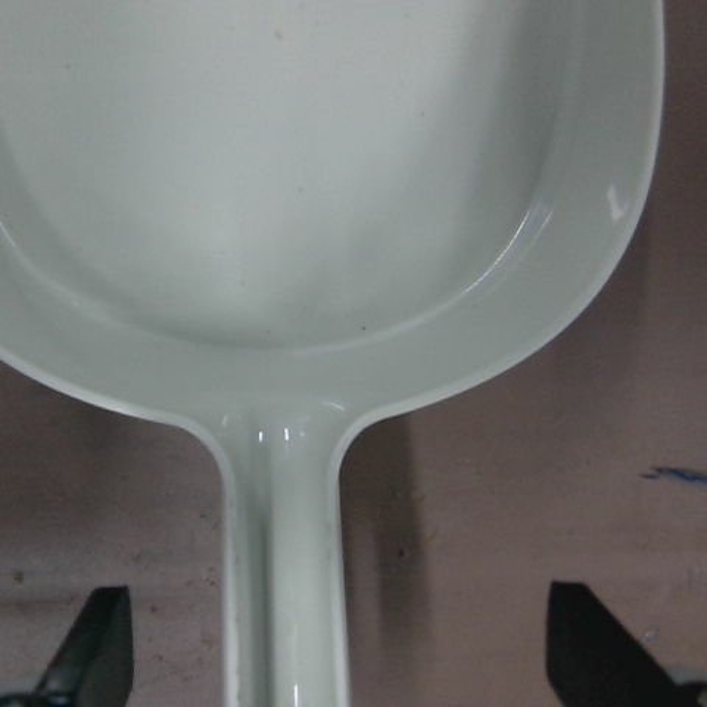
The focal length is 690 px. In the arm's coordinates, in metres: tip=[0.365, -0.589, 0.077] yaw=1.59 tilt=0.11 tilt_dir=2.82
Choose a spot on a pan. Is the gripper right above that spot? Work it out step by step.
Pan: at (261, 227)
Spot straight below the gripper: (333, 592)
Gap right in the picture ~ -0.015 m
Gap up in the picture ~ 0.100 m
Picture right, in the arm's axes = (cos(yaw), sin(yaw)) = (cos(1.59), sin(1.59)) = (-0.019, 1.000)
Picture up, in the arm's axes = (-sin(yaw), cos(yaw)) = (-1.000, -0.019)
Move = gap right * picture right + gap up * picture up = -0.015 * (-0.019, 1.000) + 0.100 * (-1.000, -0.019) = (-0.100, -0.017) m
Target = tip + move = (0.365, -0.589) + (-0.100, -0.017) = (0.265, -0.606) m
Distance to move = sqrt((-0.100)**2 + (-0.017)**2) = 0.101 m
Lined up (within 0.02 m)? 0.101 >= 0.02, so no
